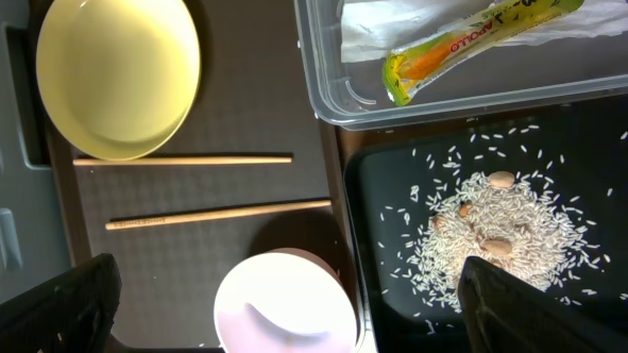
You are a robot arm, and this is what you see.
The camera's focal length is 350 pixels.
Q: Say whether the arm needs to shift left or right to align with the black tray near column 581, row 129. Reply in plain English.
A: To bring the tool in line with the black tray near column 581, row 129, nudge it right.
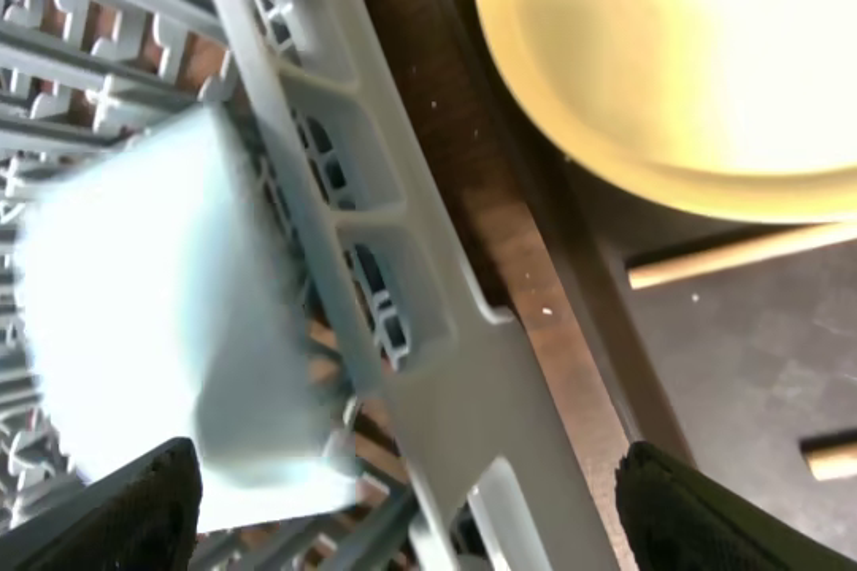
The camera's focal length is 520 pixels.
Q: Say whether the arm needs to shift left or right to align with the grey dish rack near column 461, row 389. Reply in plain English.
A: To bring the tool in line with the grey dish rack near column 461, row 389, nudge it right.
